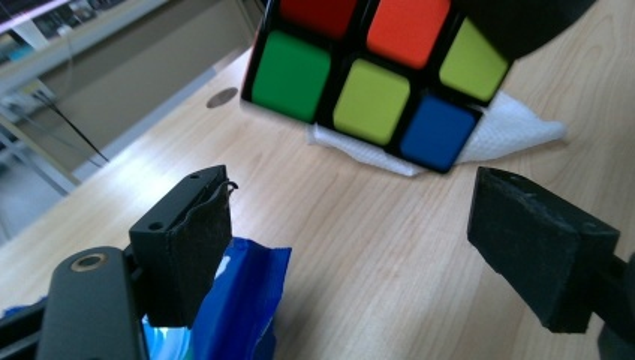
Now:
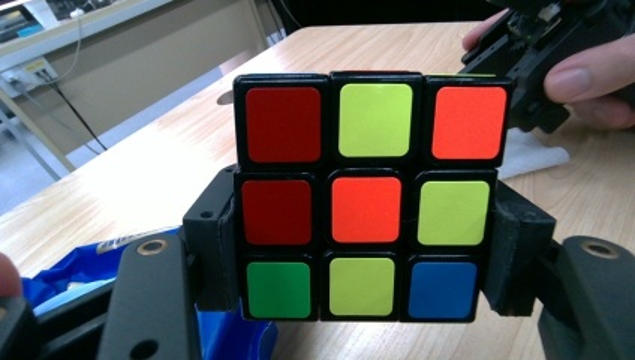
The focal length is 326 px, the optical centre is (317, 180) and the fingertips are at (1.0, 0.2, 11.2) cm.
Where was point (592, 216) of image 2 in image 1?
[593, 189]
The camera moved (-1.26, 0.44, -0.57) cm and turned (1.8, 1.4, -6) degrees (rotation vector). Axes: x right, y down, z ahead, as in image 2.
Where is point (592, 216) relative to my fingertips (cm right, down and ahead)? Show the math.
Match in image 1: (593, 189)
Lens distortion: small
With the camera's turn undone = (593, 189) rotated by (-1.8, -1.4, 6) degrees = (577, 227)
Parallax in x = 577 − 592 = -15 px
Pixels from centre = 577 − 317 = 260 px
Depth = (focal length × move right − pixels from centre × move ahead) / parallax = (326 × (-1.26) − 260 × (-0.57)) / (-15) = (-410.76 − (-148.2)) / (-15) = -262.56 / (-15) = 17.5 cm
Right of the camera ≈ 14.9 cm
Down from the camera ≈ 2.0 cm
Offset = (right, down, depth) − fingertips = (14.9, 2.0, 17.5) − (1.0, 0.2, 11.2) = (13.9, 1.8, 6.3) cm
Would closing now pinch that exact spot? no
